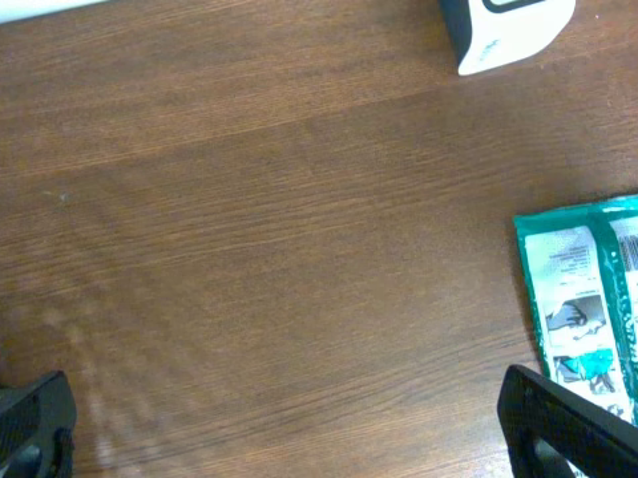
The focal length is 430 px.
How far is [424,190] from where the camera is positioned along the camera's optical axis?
405mm

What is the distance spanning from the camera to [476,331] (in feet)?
1.32

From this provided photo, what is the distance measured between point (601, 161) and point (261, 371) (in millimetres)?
373

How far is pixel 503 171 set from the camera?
414mm

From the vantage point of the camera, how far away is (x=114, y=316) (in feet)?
1.22

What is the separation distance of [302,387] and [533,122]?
1.072 ft

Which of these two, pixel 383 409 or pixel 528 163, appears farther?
pixel 528 163

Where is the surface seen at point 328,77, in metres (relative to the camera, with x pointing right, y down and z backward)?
(0.009, -0.151, -0.404)

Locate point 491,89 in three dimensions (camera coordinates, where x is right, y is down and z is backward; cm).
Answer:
(16.2, -14.1, -41.8)

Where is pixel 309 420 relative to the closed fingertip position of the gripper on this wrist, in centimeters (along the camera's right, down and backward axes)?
(-0.2, 12.7, -28.7)

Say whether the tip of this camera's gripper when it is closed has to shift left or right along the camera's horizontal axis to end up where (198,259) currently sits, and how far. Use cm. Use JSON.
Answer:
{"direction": "left", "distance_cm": 10.1}

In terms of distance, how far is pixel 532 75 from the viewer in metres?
0.42

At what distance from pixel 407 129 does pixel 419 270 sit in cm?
13.1

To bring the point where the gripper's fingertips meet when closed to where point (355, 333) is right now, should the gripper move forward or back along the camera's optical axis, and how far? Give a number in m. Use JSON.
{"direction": "forward", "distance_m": 0.296}

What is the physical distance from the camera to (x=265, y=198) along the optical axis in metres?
0.39

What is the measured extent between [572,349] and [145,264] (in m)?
0.39

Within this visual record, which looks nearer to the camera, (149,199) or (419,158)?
(149,199)

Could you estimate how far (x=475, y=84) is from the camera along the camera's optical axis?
0.42m

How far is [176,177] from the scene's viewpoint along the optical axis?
0.39 m

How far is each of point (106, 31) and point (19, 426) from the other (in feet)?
1.36

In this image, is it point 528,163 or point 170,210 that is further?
point 528,163

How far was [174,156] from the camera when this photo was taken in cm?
38.6

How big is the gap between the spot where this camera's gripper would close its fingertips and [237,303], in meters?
0.30

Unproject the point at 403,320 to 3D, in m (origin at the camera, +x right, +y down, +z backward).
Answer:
(0.075, 0.074, -0.396)

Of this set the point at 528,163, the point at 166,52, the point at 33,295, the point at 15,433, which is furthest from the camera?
the point at 528,163

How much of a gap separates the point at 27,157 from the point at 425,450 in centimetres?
44.7

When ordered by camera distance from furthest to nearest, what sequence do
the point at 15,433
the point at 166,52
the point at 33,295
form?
the point at 166,52 > the point at 33,295 > the point at 15,433
